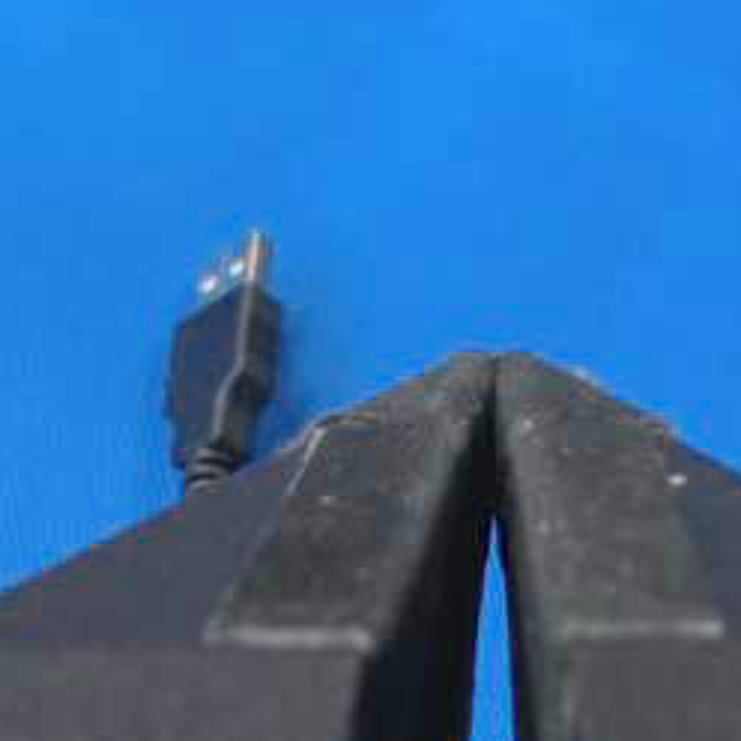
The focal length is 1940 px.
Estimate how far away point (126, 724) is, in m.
0.074
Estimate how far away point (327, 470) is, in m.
0.116
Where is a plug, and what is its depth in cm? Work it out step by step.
Position in the image: (225, 371)
Opposite edges: (170, 354), (280, 368)
Apparent size = √((280 - 170)² + (368 - 354)²) = 111 px
Real size ≈ 1.7 cm
Distance from the camera = focal length × real size / apparent size = 1940 × 1.7 / 111 = 29.7 cm
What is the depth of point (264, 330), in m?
0.283
